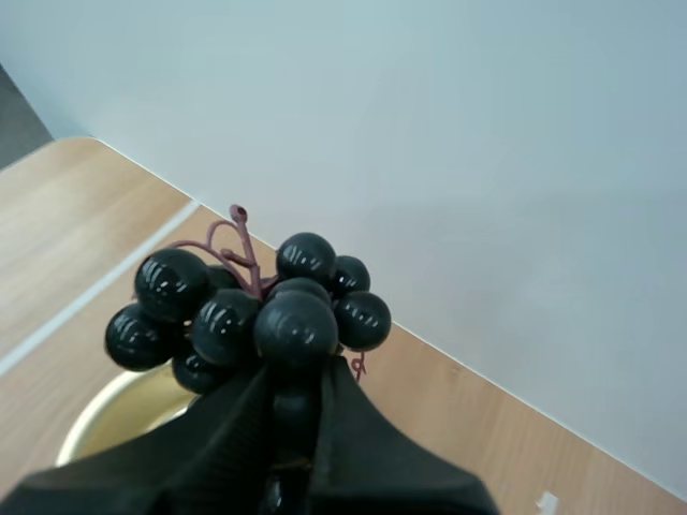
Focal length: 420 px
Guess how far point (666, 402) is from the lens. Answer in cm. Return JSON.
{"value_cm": 27.1}

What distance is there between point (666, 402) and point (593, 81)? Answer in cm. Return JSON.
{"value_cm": 22.6}

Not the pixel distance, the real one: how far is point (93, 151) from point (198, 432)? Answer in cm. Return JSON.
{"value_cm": 57.4}

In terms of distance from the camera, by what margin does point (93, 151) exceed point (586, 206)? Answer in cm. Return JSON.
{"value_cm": 32.3}

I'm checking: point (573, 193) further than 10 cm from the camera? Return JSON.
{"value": true}

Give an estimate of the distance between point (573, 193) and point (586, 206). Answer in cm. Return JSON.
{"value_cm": 0.9}

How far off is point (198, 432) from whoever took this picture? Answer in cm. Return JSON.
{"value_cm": 7.0}

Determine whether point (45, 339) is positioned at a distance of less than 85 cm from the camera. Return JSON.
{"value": true}

